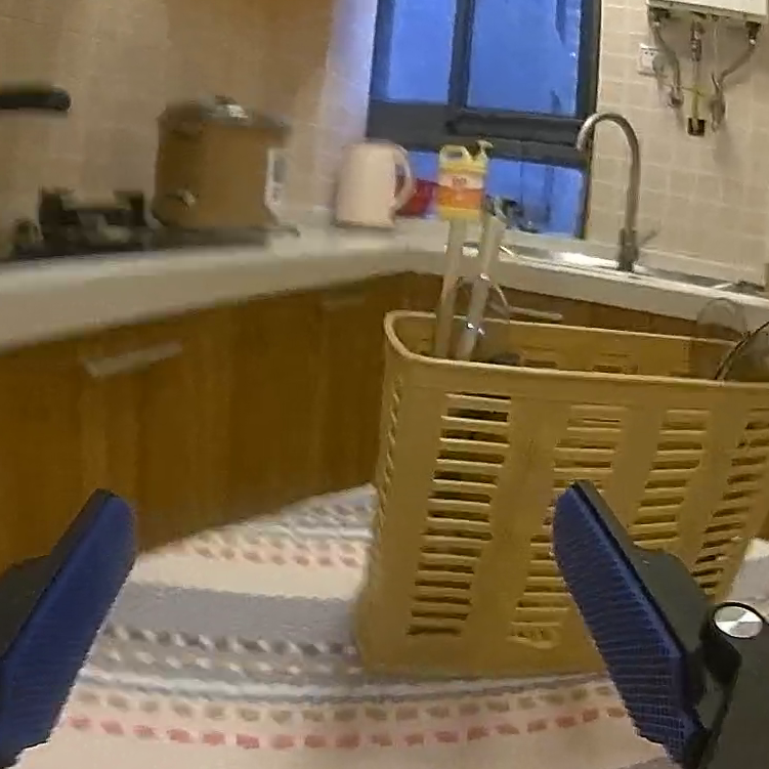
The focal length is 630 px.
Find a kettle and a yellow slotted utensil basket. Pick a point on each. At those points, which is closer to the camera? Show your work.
Kettle: at (373, 181), depth ~ 164.5 cm
Yellow slotted utensil basket: at (538, 441), depth ~ 21.7 cm
Depths: 21.7 < 164.5
Closer: yellow slotted utensil basket
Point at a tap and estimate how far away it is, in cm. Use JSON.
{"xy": [632, 196], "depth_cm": 143.0}
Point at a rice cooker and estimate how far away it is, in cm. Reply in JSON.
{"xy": [214, 166], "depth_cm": 113.0}
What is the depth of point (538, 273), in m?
1.157
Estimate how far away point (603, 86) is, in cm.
156.3
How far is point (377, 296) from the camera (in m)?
1.188
